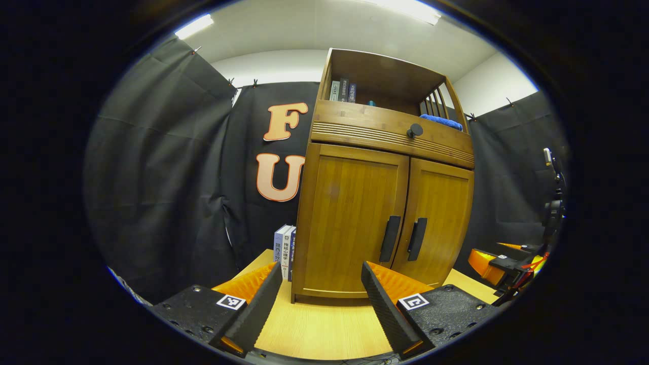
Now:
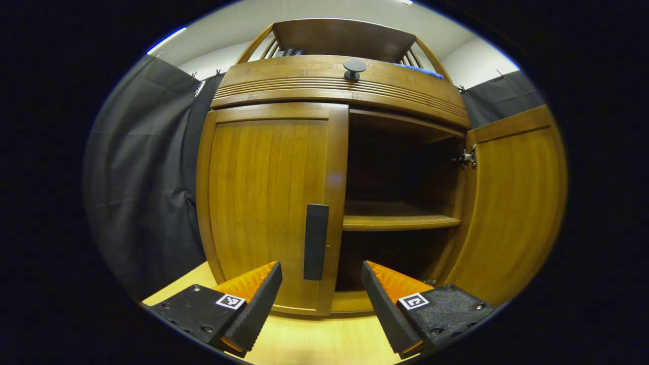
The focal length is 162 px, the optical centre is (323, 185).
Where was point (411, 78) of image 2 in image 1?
[443, 134]
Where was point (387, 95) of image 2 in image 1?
[429, 150]
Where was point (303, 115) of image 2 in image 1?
[384, 161]
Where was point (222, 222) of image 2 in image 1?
[321, 228]
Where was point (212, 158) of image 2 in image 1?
[318, 182]
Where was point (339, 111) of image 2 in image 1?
[404, 160]
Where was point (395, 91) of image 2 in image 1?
[433, 146]
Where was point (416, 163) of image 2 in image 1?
hidden
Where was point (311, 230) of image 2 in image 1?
[389, 230]
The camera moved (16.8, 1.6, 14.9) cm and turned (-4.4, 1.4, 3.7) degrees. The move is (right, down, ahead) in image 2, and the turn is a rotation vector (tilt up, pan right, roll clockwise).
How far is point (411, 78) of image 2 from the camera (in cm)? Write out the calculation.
Match in image 1: (443, 134)
Lens distortion: too large to triangulate
Depth ≈ 22.0 cm
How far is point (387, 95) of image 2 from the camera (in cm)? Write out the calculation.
Match in image 1: (429, 150)
Lens distortion: too large to triangulate
Depth ≈ 22.2 cm
